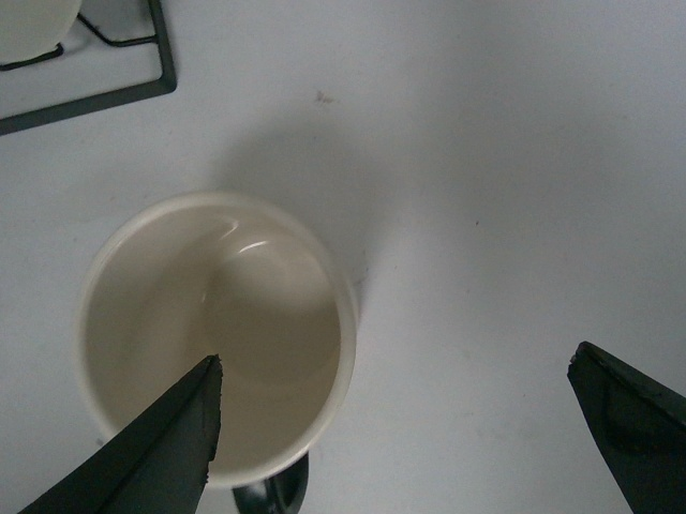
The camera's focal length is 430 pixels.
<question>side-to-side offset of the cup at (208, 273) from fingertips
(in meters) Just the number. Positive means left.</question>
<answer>0.078</answer>
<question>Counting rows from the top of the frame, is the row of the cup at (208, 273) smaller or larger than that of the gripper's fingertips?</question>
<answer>smaller</answer>
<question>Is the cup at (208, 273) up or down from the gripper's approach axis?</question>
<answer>down</answer>
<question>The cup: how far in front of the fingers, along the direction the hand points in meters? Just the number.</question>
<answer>0.110</answer>
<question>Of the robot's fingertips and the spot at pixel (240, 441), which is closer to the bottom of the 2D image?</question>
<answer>the spot at pixel (240, 441)</answer>
